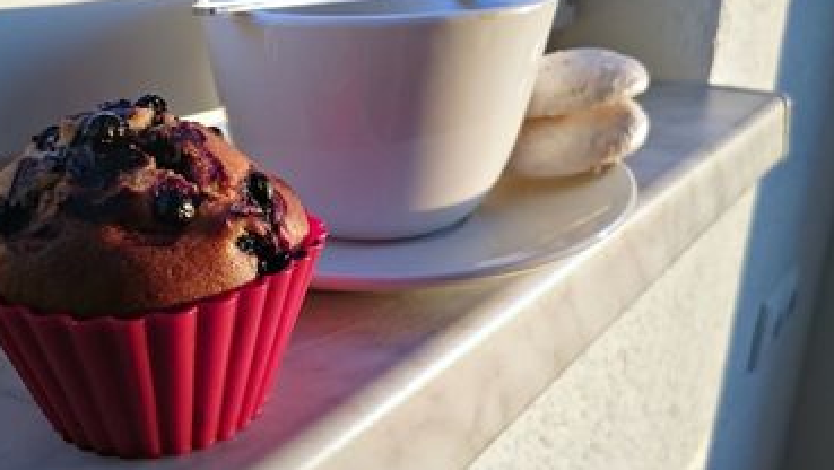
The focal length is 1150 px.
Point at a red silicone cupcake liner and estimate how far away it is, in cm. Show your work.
Position in the image: (154, 364)
Edge pixels: (28, 383), (285, 342)
Apparent size = √((285 − 28)² + (383 − 342)²) = 260 px
Physical size ≈ 5.5 cm
Distance = focal length × physical size ÷ apparent size = 1150 × 5.5 ÷ 260 = 24.3 cm
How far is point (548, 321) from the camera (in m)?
0.34
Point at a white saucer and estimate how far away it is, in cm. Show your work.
Position in the image: (489, 236)
Edge pixels: (313, 285), (636, 193)
Apparent size = √((636 − 313)² + (285 − 193)²) = 336 px
Physical size ≈ 10.0 cm
Distance = focal length × physical size ÷ apparent size = 1150 × 10.0 ÷ 336 = 34.2 cm
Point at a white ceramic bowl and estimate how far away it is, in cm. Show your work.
Position in the image: (380, 98)
Edge pixels: (222, 98), (525, 98)
Apparent size = 525 − 222 = 303 px
Physical size ≈ 8.2 cm
Distance = focal length × physical size ÷ apparent size = 1150 × 8.2 ÷ 303 = 31.1 cm
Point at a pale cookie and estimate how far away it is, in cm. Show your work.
Position in the image: (579, 141)
Edge pixels: (509, 161), (647, 120)
Apparent size = √((647 − 509)² + (161 − 120)²) = 144 px
Physical size ≈ 4.9 cm
Distance = focal length × physical size ÷ apparent size = 1150 × 4.9 ÷ 144 = 39.1 cm
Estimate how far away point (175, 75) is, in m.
0.36
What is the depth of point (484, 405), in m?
0.32
